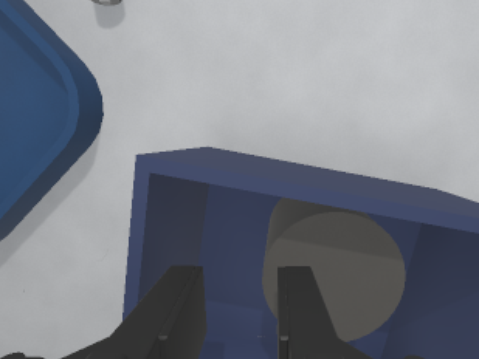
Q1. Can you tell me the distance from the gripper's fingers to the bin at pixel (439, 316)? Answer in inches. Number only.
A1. 3.8

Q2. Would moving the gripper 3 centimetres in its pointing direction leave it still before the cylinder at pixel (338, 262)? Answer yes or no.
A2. No

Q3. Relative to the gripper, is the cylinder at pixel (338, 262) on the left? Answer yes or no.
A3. No

